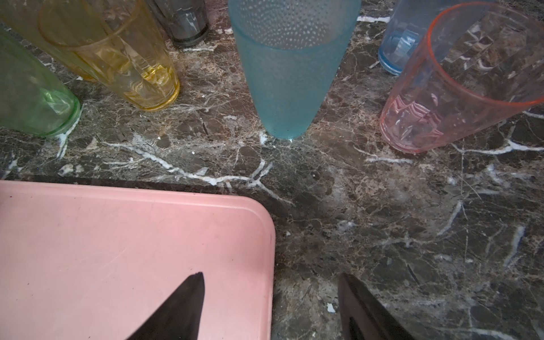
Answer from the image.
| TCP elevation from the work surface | 0.089 m |
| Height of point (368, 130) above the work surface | 0.000 m |
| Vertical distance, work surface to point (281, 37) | 0.115 m |
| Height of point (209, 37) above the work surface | 0.000 m |
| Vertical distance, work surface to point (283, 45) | 0.115 m |
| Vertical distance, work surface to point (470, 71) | 0.054 m |
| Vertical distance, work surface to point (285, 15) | 0.116 m |
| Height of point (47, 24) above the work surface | 0.088 m |
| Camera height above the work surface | 0.194 m |
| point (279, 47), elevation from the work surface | 0.115 m |
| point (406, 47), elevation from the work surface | 0.032 m |
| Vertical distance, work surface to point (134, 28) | 0.085 m |
